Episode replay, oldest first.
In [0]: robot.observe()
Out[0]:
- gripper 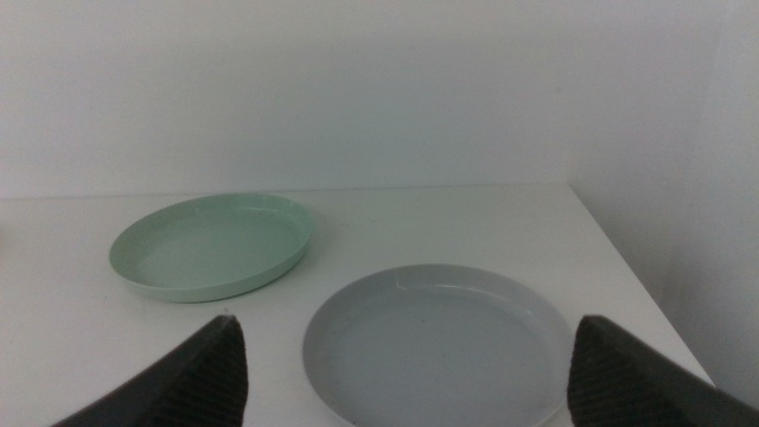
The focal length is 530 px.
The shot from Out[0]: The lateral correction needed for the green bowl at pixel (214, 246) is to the left.
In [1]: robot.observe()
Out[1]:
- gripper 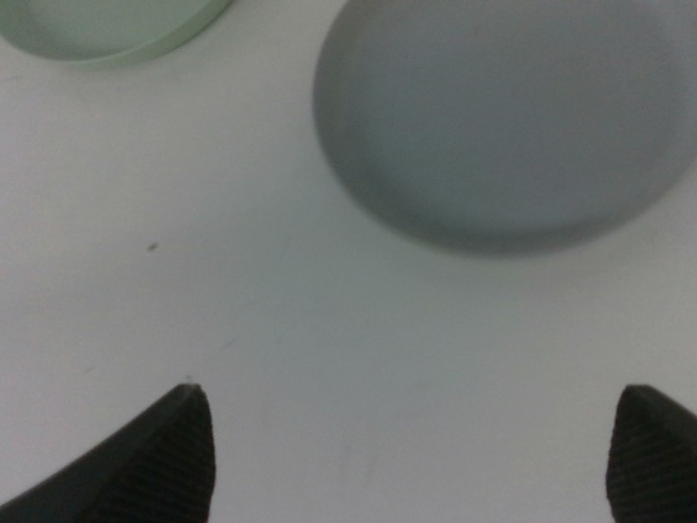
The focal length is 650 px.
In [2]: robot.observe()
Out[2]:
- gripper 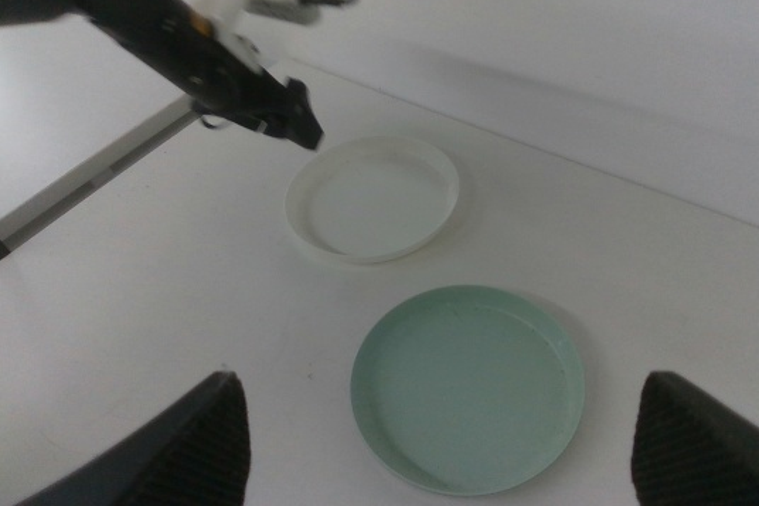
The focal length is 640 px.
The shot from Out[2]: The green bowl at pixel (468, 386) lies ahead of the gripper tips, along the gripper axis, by 35.6 cm.
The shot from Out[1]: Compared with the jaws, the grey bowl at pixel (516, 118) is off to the right.
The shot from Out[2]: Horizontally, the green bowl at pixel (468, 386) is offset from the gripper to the right.
